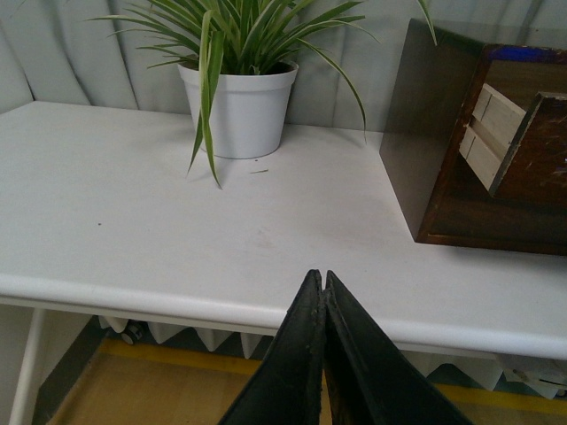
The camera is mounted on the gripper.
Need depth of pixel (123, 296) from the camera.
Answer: 12.9 in
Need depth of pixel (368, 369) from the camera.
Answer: 2.5 in
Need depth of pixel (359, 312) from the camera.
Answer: 3.2 in
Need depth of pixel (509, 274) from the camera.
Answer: 14.7 in
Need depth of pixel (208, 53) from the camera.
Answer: 17.2 in
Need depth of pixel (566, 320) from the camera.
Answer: 12.7 in
